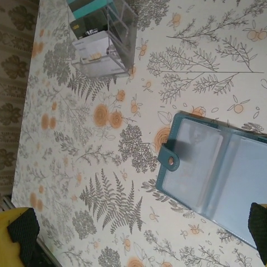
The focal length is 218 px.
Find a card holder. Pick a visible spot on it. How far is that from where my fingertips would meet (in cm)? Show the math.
Where the fingertips would meet: pixel (143, 216), depth ≈ 9.3 cm
Card holder: pixel (239, 184), depth ≈ 21.7 cm
Forward = object depth - fingertip depth = 21.7 - 9.3 = 12.4 cm
Right of the fingertips ≈ 9.8 cm
Down from the fingertips ≈ 1.6 cm
Total distance = √(forward² + right² + down²) = √(12.4² + 9.8² + 1.6²) = 15.9 cm
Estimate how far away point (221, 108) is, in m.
0.241
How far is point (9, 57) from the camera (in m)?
0.621
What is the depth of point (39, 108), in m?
0.551
